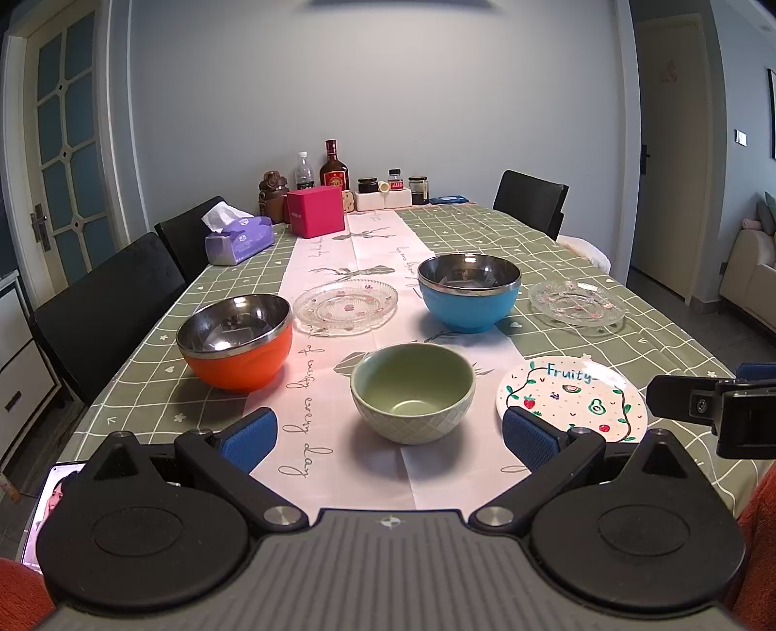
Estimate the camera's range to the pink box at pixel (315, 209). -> 88.8 cm.
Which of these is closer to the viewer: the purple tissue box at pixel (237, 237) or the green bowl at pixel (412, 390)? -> The green bowl.
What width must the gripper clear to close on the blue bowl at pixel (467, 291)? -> 11.4 cm.
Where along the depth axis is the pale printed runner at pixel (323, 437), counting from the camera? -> 30.2 cm.
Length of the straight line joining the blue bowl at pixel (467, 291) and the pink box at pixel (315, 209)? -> 62.9 cm.
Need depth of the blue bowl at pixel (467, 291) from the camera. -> 38.6 cm.
